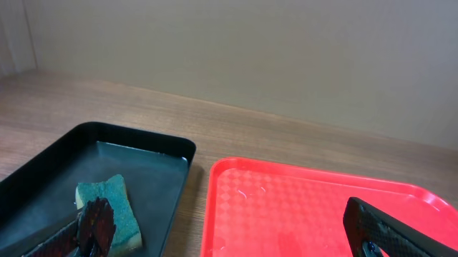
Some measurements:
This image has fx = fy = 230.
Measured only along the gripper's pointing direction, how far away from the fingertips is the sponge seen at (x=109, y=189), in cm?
14.0 cm ahead.
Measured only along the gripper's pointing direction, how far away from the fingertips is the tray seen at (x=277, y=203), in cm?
18.6 cm ahead.
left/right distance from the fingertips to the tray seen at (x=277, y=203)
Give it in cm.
I'd say 6.9 cm to the right.
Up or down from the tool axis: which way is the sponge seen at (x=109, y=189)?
It's down in the gripper's frame.
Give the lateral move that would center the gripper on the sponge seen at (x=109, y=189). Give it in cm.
14.1 cm to the left or so.
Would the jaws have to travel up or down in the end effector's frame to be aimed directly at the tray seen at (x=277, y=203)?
You'd move down.
